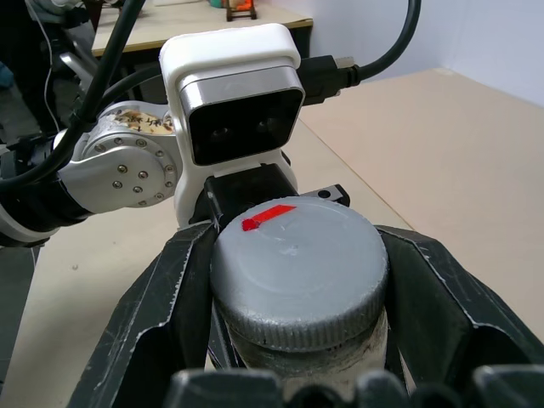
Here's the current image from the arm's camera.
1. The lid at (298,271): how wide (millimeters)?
44
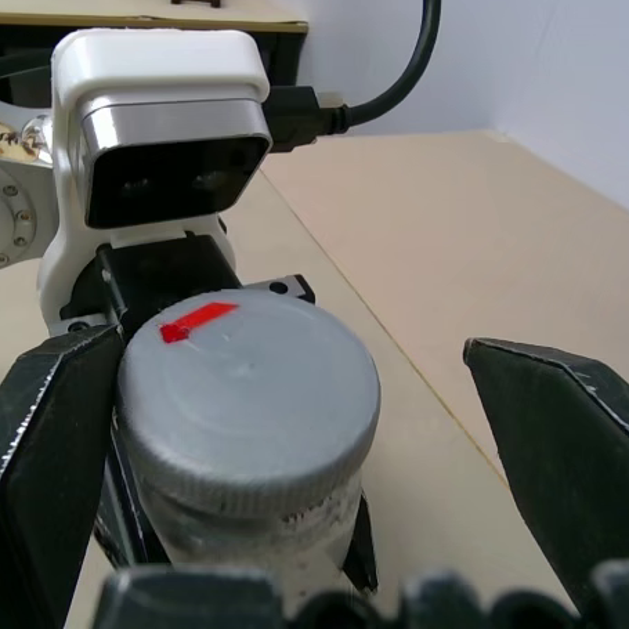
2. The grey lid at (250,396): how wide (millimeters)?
43
